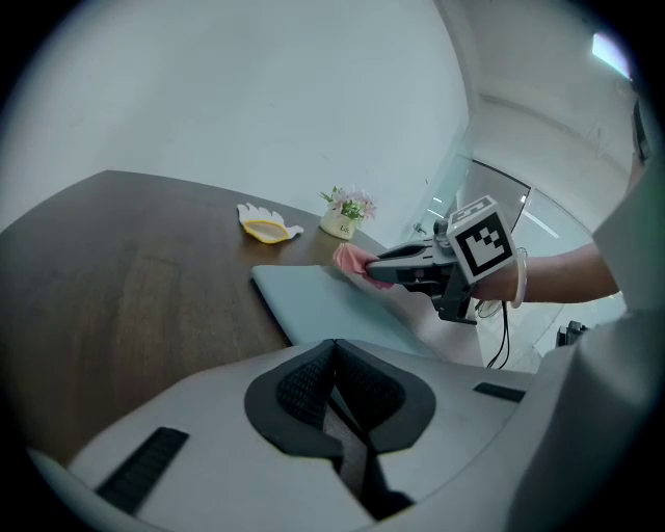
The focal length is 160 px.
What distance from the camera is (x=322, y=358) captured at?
9.1 cm

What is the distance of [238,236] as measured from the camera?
0.241 meters

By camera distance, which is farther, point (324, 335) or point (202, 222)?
point (202, 222)

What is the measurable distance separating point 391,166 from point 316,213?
23.83 inches

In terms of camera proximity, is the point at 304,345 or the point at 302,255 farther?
the point at 302,255

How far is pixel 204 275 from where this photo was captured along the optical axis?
14.2cm

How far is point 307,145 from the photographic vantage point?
52.4 cm

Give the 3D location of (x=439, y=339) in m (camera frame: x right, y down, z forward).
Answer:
(0.202, 0.145, 0.261)

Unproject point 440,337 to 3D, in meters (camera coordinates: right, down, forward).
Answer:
(0.212, 0.147, 0.271)

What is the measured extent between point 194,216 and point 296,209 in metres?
0.447

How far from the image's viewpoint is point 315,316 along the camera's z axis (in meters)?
0.159

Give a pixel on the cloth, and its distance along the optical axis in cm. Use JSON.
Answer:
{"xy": [350, 258], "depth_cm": 23.7}

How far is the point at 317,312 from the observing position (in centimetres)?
16.5

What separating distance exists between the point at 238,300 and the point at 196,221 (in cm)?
19.0

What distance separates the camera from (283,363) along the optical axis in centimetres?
7.2

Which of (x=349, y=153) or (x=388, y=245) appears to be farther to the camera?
(x=388, y=245)

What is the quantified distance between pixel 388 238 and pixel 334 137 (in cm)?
98.3

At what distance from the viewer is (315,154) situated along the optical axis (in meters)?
0.565
